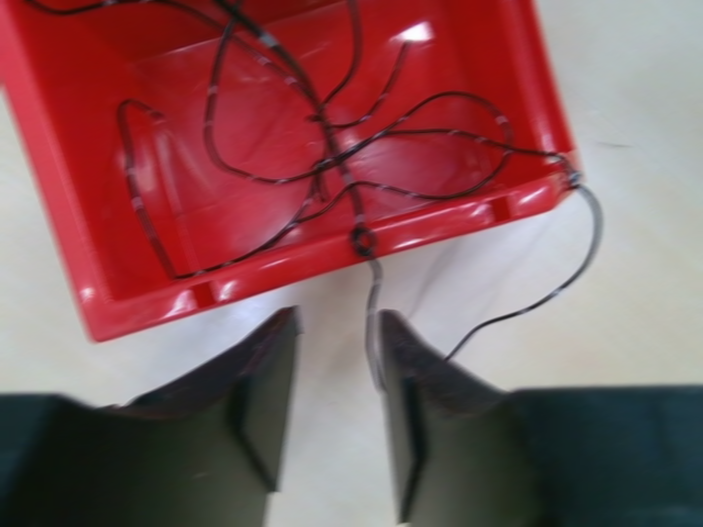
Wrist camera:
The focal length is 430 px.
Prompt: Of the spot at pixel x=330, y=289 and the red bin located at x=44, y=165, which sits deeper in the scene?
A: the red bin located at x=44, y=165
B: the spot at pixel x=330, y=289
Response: B

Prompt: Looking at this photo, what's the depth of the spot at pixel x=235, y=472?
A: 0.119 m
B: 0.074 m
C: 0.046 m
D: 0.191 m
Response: B

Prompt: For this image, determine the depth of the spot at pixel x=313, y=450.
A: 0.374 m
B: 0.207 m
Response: B

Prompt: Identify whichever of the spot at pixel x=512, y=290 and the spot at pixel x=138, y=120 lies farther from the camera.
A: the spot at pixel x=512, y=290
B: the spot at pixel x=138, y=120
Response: A

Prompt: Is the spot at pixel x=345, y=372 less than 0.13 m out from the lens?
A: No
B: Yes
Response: A

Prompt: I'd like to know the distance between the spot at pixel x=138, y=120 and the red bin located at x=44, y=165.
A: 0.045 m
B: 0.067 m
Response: B

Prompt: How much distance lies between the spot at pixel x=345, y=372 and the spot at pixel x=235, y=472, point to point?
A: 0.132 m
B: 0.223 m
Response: A

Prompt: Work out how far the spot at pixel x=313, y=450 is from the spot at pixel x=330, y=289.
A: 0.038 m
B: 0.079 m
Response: B

